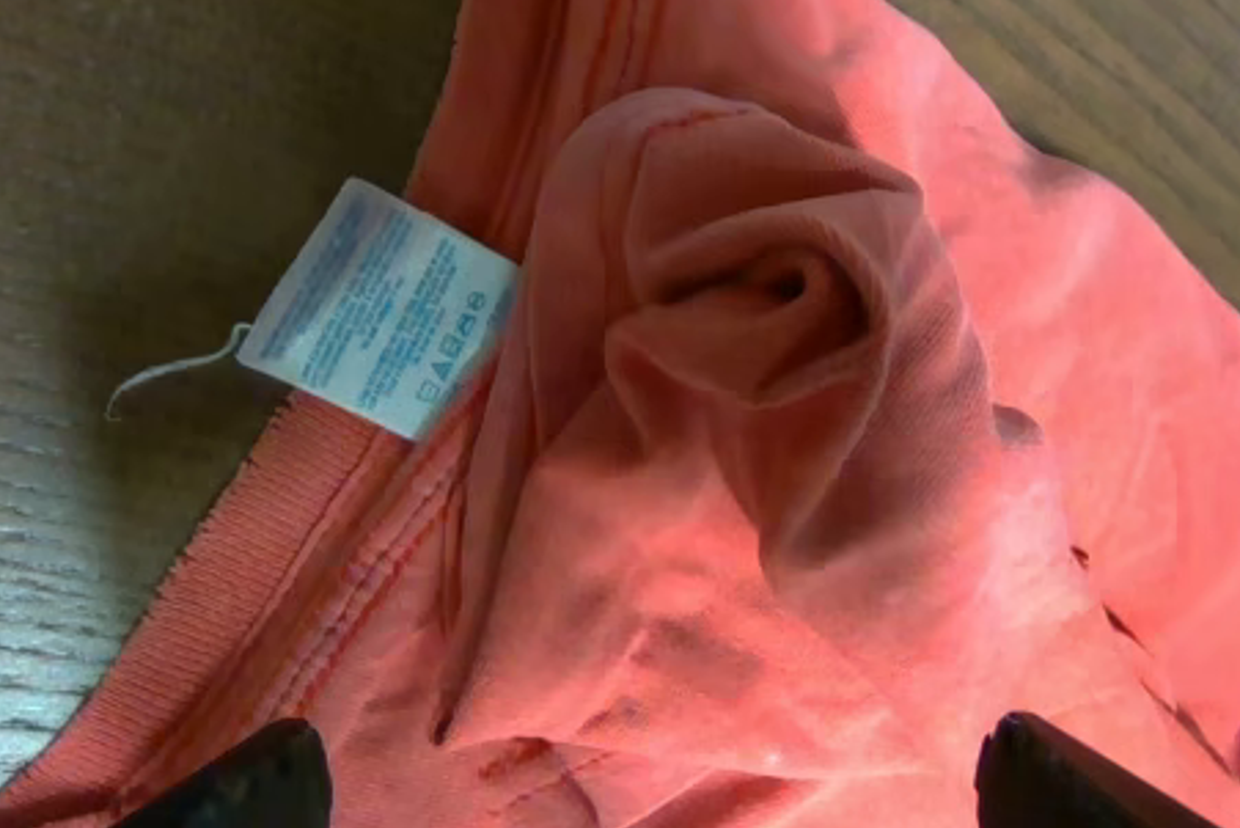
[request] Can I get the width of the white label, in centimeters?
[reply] around 3.0 centimeters
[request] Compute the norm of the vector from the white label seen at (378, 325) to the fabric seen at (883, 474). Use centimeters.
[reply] around 7.7 centimeters
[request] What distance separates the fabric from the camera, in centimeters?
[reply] around 12.3 centimeters
